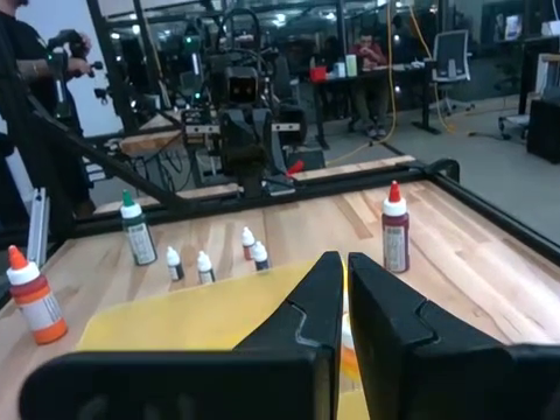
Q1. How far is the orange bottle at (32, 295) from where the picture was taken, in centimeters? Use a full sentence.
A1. Along the camera's viewing axis, the orange bottle at (32, 295) is 41.5 cm out.

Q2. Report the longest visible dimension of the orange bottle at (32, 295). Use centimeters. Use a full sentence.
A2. The overall length of the orange bottle at (32, 295) works out to 11.9 cm.

